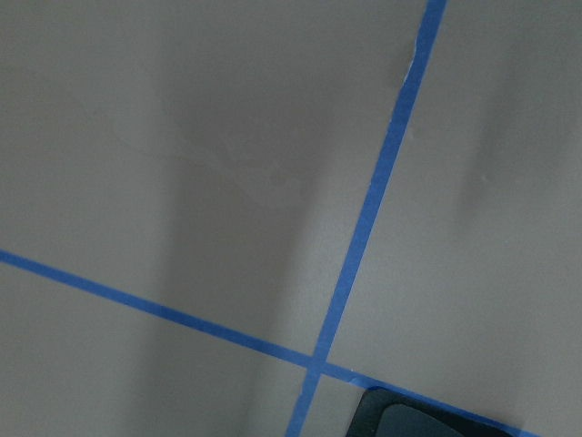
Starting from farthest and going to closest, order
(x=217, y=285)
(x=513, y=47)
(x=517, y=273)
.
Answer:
(x=217, y=285), (x=517, y=273), (x=513, y=47)

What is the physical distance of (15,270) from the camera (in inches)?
12.67

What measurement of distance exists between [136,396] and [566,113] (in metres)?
0.356

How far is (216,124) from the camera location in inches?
10.63

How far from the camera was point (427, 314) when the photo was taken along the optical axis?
27.7cm

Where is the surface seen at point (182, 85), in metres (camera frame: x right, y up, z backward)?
(-0.069, 0.084, -0.268)

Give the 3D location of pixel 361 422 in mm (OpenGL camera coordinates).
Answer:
(51, -149, -304)

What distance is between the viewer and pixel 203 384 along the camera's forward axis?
319 mm

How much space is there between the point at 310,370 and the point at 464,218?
0.491 feet

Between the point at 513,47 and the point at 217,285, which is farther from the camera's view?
the point at 217,285

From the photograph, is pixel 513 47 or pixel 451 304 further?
pixel 451 304

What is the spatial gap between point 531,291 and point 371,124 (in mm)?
145

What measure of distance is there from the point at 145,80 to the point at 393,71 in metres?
0.156

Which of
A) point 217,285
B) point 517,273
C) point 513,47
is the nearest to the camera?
point 513,47

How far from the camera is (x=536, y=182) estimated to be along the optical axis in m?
0.247

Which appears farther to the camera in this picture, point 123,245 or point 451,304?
point 123,245

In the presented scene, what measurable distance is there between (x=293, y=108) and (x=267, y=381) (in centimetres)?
19.6

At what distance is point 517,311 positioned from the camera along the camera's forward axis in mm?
267

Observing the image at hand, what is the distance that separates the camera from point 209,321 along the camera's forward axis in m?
0.305

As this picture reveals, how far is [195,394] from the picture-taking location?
1.058ft

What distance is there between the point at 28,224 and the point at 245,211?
0.167m

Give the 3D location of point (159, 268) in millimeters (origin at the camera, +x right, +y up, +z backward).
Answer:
(-95, -37, -302)

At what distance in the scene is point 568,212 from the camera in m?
0.248
